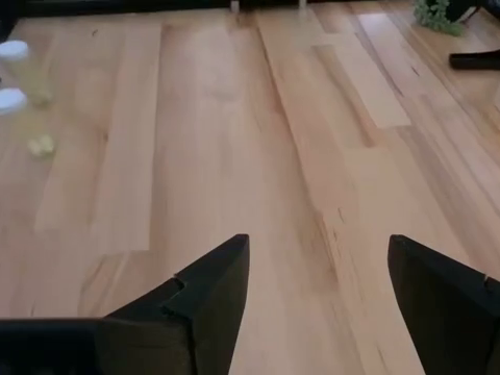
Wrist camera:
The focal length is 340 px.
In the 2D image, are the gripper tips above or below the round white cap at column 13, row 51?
below
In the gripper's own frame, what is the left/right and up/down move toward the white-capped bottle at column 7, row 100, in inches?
left by 9.7, then up by 1.1
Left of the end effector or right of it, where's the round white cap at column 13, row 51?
left
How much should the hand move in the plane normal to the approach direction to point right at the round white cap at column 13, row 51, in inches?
left by 11.1, then up by 2.7
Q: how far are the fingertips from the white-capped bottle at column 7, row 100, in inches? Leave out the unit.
12.3
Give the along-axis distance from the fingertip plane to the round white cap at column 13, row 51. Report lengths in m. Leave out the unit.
0.252
